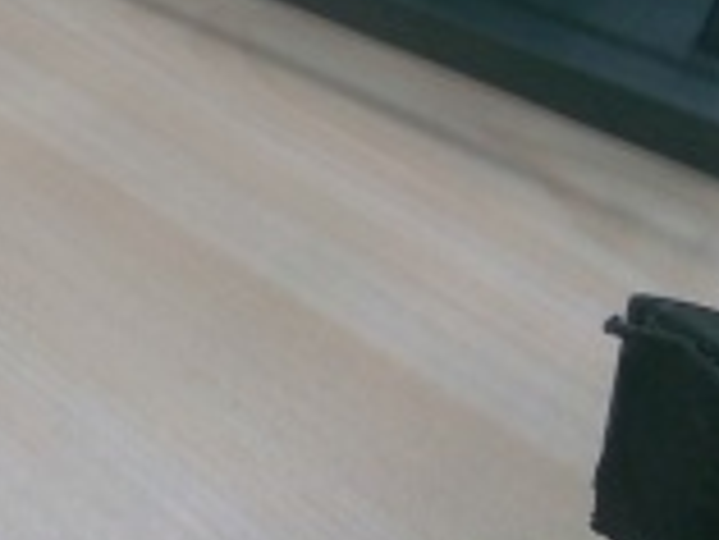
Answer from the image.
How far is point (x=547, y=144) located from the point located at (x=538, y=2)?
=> around 0.036 m
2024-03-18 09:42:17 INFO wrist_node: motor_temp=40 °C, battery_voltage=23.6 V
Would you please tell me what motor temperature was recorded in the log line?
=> The recorded motor temperature was 40 °C.
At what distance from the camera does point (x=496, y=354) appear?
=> around 0.191 m
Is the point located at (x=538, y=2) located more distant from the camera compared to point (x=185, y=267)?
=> yes
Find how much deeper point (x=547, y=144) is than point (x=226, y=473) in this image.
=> around 0.072 m
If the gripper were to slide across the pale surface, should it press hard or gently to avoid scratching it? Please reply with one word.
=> Gently
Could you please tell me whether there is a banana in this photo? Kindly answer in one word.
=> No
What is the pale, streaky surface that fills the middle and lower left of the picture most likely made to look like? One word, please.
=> Wood
